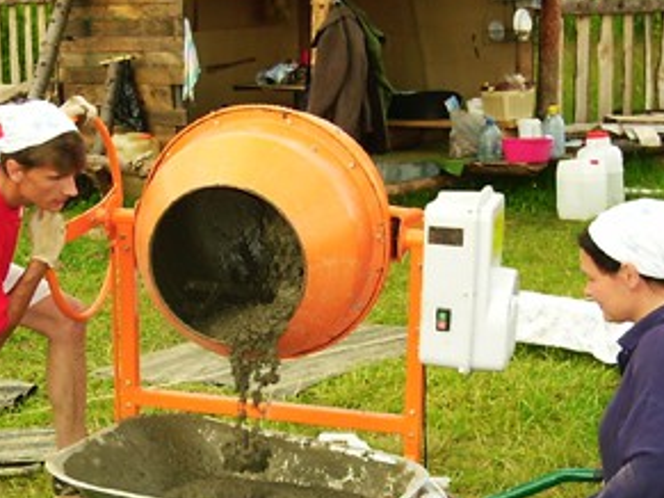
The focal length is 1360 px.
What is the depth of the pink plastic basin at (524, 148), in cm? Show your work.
Edge pixels: (502, 150), (552, 150)
Physical span ≈ 33.1 cm
Span in the image = 552 - 502 = 50 px
Depth = focal length × physical span / span in the image = 1360 × 33.1 / 50 = 900.3 cm
